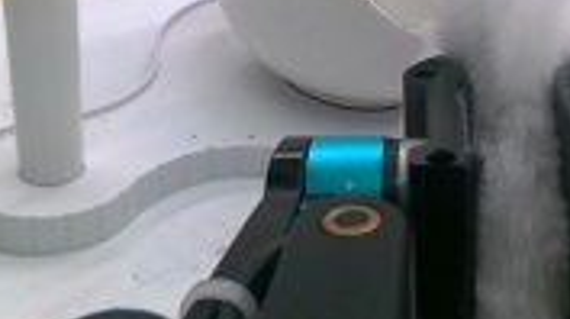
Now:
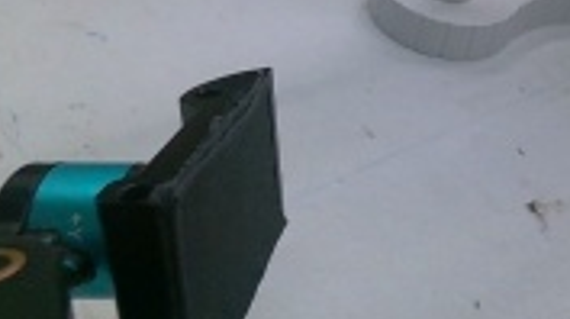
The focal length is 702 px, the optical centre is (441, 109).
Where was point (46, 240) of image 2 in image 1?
on the gripper
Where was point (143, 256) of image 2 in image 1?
on the gripper
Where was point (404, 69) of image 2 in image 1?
out of view
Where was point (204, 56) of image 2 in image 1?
out of view
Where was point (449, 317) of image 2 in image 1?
out of view
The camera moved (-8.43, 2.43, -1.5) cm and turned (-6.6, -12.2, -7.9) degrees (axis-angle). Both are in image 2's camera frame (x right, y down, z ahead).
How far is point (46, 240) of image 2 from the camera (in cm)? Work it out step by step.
In image 1: it moves with the camera, so can't triangulate
Depth ≈ 7.2 cm
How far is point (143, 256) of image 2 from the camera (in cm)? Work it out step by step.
In image 1: it moves with the camera, so can't triangulate
Depth ≈ 7.2 cm
